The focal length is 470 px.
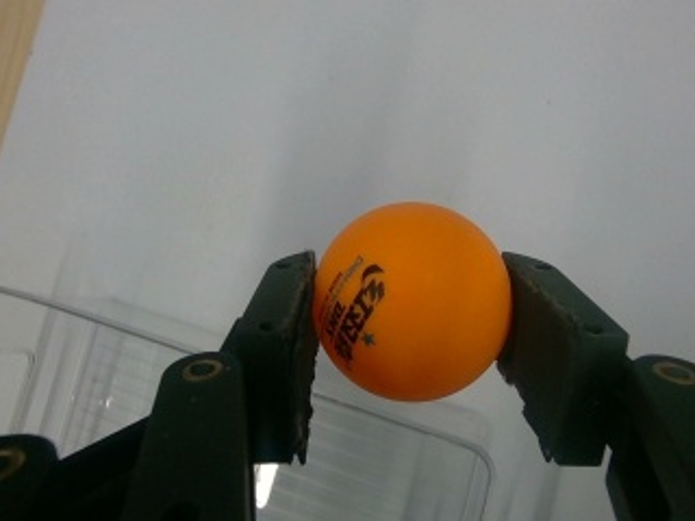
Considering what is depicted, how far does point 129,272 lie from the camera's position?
318 millimetres

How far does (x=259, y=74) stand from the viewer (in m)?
0.306

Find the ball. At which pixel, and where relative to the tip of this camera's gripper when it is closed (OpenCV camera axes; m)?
(411, 302), offset (-0.004, -0.001, -0.040)

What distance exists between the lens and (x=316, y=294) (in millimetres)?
86

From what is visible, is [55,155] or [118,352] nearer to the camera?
[118,352]

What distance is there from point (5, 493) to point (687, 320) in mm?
261

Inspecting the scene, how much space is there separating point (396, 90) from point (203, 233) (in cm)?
14.9

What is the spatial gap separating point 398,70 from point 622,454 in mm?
255

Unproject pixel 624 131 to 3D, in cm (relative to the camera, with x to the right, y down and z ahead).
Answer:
(14.3, -6.7, 23.7)

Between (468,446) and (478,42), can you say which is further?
(478,42)

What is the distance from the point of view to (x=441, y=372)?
2.97 inches

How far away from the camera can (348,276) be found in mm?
78

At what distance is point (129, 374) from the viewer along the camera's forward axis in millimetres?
306

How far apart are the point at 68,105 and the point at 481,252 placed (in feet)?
1.217

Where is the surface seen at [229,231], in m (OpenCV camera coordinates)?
(-0.074, -0.018, 0.299)

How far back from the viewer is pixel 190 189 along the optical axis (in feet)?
1.023

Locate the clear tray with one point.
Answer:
[124,359]

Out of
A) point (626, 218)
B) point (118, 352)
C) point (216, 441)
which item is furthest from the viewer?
point (118, 352)

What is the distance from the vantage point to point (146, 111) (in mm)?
330
